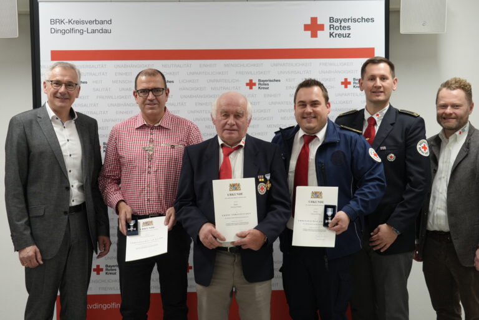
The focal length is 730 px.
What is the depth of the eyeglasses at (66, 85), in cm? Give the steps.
Edges: (46, 81), (79, 85)
Real size ≈ 17.2 cm
Apparent size = √((79 − 46)² + (85 − 81)²) = 33 px
Distance = focal length × real size / apparent size = 730 × 17.2 / 33 = 380.5 cm
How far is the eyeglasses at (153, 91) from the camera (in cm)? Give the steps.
Edges: (136, 92), (165, 90)
Real size ≈ 14.9 cm
Apparent size = √((165 − 136)² + (92 − 90)²) = 29 px
Distance = focal length × real size / apparent size = 730 × 14.9 / 29 = 375.1 cm
